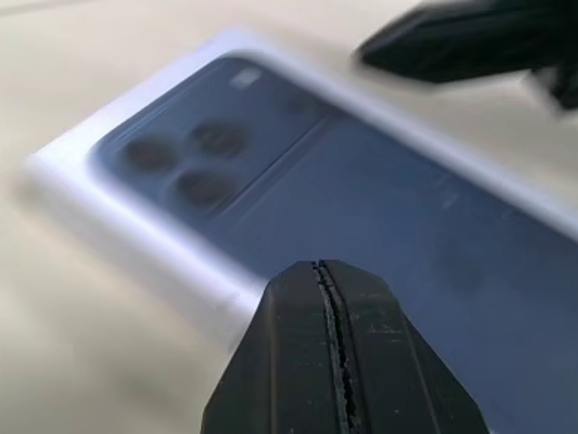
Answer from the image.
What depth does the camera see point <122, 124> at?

About 18.7 cm.

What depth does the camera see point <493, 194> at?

About 20.7 cm.

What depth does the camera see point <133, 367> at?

About 14.4 cm.

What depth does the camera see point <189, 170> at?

About 17.8 cm.

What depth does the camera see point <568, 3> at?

About 20.8 cm.

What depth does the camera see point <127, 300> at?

About 15.7 cm.

